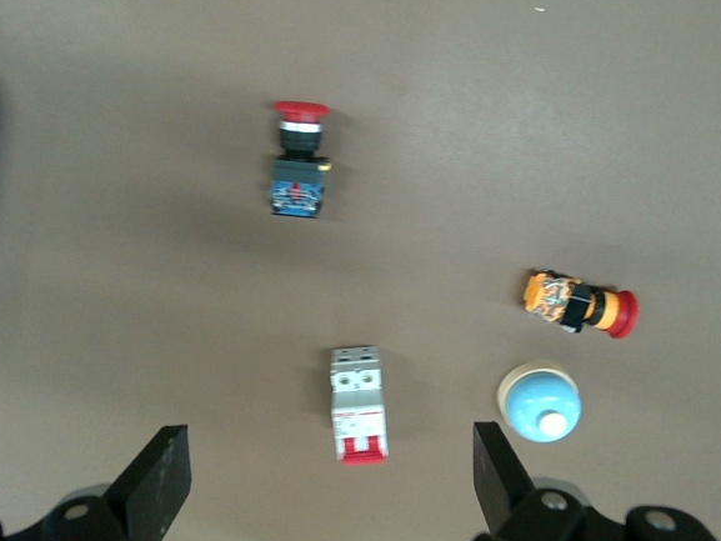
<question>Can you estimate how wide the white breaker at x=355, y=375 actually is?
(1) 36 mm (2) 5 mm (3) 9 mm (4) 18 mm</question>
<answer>1</answer>
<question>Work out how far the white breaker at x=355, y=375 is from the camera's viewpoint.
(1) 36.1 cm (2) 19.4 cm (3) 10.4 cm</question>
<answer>1</answer>
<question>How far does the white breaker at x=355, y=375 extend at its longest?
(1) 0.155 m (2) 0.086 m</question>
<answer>2</answer>
